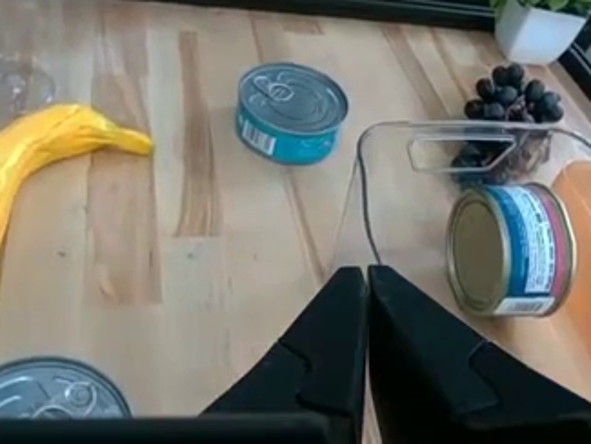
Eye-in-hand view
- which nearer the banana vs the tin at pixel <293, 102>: banana
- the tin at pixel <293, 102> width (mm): 77
